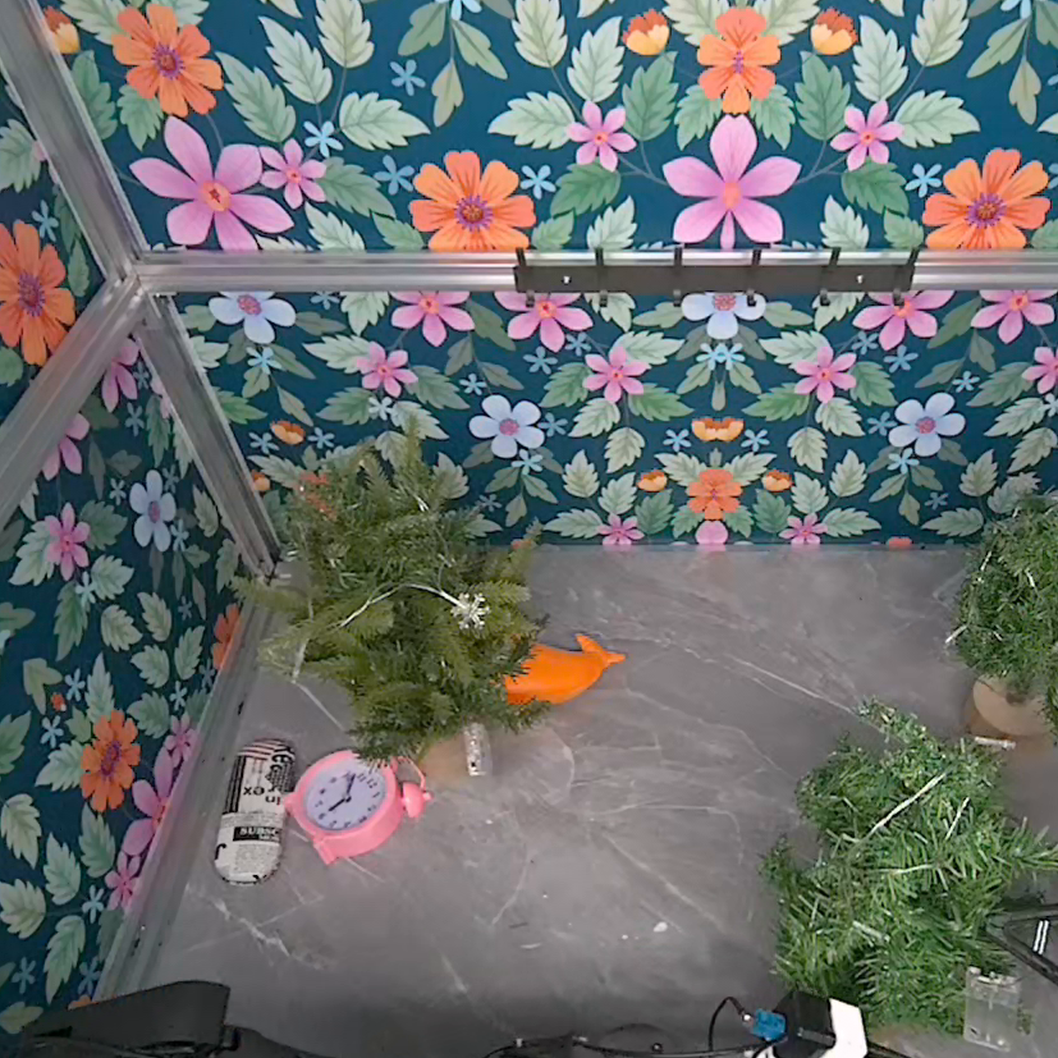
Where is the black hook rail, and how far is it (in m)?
(529, 278), 0.934 m
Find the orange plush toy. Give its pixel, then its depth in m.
(552, 673), 1.060 m
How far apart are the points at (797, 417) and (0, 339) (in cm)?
79.1
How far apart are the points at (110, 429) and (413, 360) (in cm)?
31.4
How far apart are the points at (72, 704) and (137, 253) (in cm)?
44.9
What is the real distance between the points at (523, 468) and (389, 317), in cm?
24.2
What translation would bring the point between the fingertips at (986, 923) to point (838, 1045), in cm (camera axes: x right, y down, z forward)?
-11.0, 4.5, -7.8
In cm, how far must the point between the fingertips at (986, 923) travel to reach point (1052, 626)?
32.3
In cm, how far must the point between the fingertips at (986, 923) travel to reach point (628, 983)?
39.3
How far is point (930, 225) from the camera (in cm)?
93.3
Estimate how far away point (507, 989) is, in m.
0.890
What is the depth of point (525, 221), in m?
0.925
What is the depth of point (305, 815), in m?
0.957
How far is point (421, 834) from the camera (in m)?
0.977
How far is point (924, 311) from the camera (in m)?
1.007
